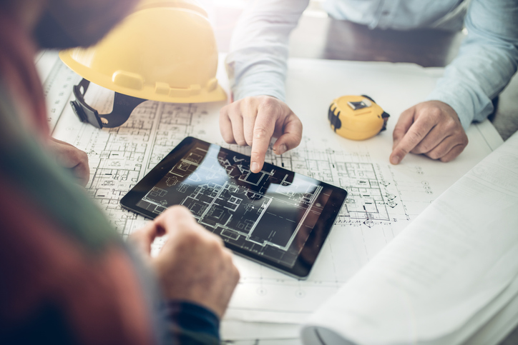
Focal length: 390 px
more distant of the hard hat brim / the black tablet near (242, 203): the hard hat brim
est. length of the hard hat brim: 250 millimeters
